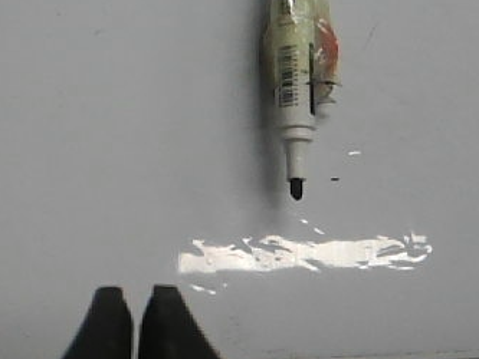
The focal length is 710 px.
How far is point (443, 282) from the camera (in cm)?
27.4
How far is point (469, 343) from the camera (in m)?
0.271
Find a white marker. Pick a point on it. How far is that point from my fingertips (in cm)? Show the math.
Where the fingertips would meet: at (133, 337), depth ≈ 11.6 cm
White marker: at (294, 36), depth ≈ 26.6 cm
Forward = object depth - fingertip depth = 26.6 - 11.6 = 15.0 cm
Right of the fingertips ≈ 6.0 cm
Down from the fingertips ≈ -7.0 cm
Total distance = sqrt(forward^2 + right^2 + down^2) = sqrt(15.0^2 + 6.0^2 + (-7.0)^2) = 17.6 cm
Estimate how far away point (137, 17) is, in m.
0.294
